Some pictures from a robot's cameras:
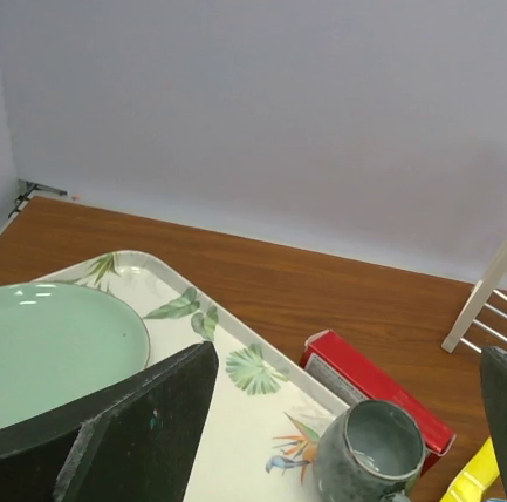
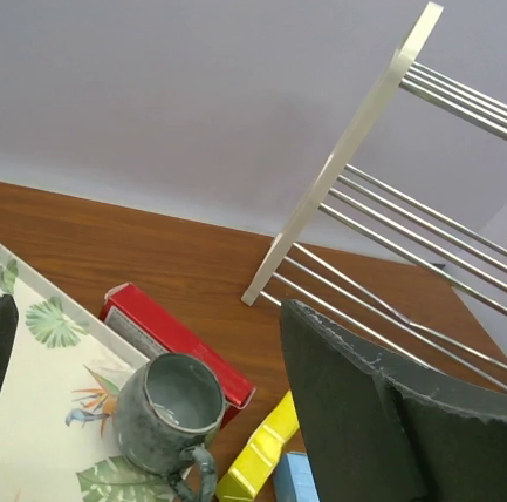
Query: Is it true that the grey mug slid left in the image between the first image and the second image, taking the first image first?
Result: yes
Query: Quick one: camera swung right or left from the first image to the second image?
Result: right
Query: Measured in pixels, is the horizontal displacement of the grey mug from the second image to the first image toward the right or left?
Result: right
